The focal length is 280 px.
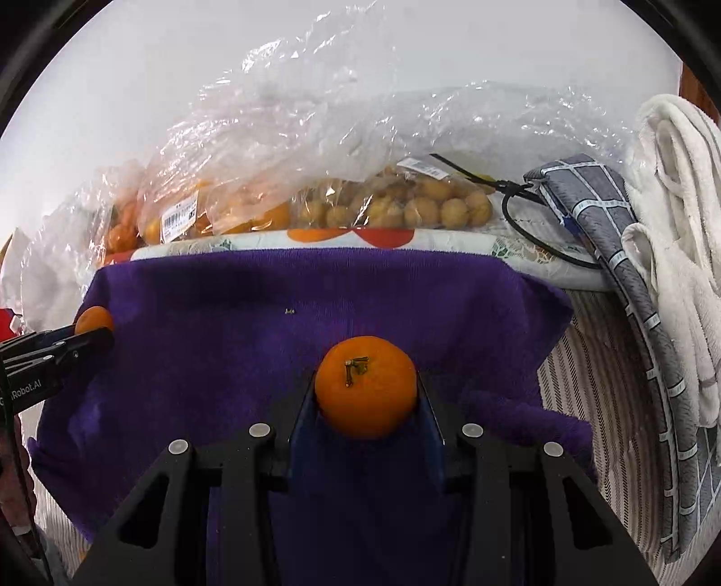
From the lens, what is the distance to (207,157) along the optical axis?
0.653 ft

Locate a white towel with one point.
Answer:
(676, 217)

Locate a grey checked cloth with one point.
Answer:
(618, 254)

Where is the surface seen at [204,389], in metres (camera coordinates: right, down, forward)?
(-0.094, 0.048, 0.136)

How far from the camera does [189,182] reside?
20.3cm

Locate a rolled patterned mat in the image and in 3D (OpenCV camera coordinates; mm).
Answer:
(352, 238), at (-8, -40, 160)

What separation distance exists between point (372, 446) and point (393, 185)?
0.562 ft

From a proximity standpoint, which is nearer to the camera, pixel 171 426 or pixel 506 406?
pixel 506 406

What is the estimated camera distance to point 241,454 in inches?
2.49

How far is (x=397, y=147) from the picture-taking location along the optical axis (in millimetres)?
152

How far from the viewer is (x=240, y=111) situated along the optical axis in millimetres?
187

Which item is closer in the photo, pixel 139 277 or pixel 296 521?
pixel 296 521

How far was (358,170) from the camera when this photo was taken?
0.183m

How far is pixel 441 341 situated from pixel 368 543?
106 mm

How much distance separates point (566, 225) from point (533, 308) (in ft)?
0.317

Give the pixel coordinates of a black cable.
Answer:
(536, 240)

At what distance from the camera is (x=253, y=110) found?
7.34 inches

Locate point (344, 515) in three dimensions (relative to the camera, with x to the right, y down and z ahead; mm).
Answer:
(-10, 92, 96)

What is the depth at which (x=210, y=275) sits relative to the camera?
0.160m

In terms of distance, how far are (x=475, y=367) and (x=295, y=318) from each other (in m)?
0.102

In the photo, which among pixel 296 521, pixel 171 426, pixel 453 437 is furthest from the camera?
pixel 171 426
